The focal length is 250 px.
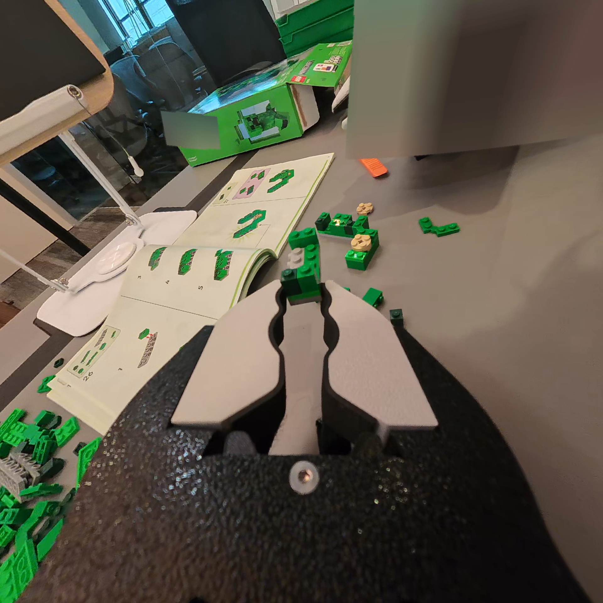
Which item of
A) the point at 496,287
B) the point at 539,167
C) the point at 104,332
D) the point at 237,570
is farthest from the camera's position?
the point at 104,332

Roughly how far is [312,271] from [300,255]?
31 millimetres

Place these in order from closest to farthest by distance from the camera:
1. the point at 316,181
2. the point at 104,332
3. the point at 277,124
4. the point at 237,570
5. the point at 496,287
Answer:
the point at 237,570 < the point at 496,287 < the point at 104,332 < the point at 316,181 < the point at 277,124

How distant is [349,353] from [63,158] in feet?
13.866

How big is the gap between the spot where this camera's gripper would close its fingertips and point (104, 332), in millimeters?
255

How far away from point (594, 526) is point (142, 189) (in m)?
3.534

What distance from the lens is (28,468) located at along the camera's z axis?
188mm

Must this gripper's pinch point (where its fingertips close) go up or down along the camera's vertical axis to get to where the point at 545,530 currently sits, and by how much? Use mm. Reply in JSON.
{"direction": "down", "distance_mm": 51}

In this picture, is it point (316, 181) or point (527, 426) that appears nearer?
point (527, 426)

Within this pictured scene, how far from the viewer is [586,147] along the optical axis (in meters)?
0.211

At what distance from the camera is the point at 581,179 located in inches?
7.62

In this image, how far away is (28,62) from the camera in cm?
25.7

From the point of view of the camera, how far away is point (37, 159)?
2.693 metres

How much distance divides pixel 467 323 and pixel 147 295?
0.948ft

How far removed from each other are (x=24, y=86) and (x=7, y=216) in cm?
358.0

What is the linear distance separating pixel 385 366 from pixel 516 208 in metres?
0.206

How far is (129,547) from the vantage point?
41 millimetres

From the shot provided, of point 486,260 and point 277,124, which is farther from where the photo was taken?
point 277,124

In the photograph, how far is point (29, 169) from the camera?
8.665 feet

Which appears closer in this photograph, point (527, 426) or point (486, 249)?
point (527, 426)

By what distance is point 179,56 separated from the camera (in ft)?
9.397

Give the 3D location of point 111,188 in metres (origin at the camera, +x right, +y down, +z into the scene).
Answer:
(-0.269, -0.159, 0.358)

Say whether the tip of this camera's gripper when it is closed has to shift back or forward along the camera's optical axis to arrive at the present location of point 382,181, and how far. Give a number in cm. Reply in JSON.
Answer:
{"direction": "forward", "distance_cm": 13.4}

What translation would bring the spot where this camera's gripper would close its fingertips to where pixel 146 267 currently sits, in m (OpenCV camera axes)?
(-0.173, -0.029, 0.137)

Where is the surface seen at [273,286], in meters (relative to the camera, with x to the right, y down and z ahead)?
(-0.013, -0.007, 0.120)

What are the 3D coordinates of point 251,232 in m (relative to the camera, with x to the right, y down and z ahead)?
(-0.059, -0.081, 0.298)

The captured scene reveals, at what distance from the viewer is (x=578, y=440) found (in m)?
0.111
